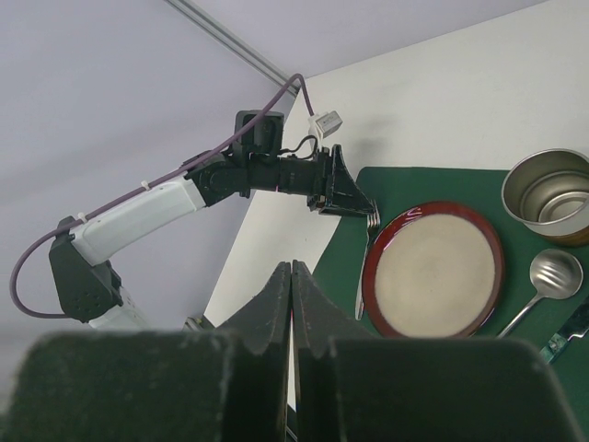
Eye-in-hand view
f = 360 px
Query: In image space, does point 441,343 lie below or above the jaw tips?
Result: below
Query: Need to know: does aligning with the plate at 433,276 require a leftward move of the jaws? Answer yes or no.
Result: no
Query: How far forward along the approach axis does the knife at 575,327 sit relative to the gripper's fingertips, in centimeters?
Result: 6.0 centimeters
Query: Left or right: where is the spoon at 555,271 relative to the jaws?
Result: right
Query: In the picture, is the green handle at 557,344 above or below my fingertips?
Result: below
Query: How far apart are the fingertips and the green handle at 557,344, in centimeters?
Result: 33.3 centimeters
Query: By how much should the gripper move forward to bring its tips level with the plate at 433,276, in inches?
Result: 6.4 inches
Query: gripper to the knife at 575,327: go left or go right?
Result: right
